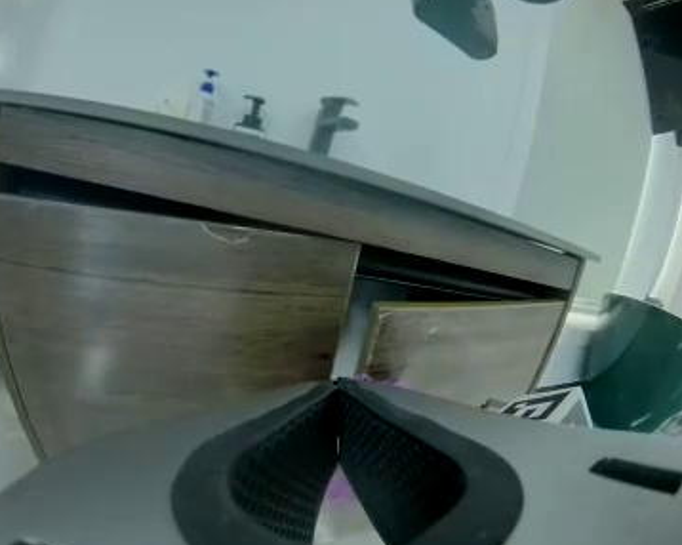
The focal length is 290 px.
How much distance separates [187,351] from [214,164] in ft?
0.603

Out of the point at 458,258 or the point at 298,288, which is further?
the point at 458,258

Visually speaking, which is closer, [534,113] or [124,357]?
[124,357]

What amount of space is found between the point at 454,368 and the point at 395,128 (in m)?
0.629

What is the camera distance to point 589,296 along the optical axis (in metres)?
1.461

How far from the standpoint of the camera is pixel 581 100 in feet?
3.053

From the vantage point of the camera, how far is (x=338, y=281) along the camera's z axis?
288 millimetres

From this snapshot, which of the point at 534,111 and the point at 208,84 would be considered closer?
the point at 208,84

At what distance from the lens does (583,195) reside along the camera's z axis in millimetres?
1089

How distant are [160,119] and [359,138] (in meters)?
0.593

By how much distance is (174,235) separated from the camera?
225 mm

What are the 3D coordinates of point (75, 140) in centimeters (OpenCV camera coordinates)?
(-22.4, -10.6, 17.1)

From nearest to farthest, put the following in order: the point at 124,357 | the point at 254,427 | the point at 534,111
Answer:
the point at 254,427 < the point at 124,357 < the point at 534,111

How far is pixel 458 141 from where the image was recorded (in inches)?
30.42

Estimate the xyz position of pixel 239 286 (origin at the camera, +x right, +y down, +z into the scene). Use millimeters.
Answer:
(-95, 15, 259)

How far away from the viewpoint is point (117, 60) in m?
0.468

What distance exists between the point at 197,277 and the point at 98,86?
26.88 inches

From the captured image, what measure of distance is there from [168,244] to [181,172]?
0.212 ft

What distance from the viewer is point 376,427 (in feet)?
0.292

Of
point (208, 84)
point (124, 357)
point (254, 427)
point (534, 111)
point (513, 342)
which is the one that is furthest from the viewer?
point (534, 111)

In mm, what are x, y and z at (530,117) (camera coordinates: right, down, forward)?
(669, -520, 815)

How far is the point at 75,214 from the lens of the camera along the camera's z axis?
191 millimetres

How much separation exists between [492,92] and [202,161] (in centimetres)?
93.1
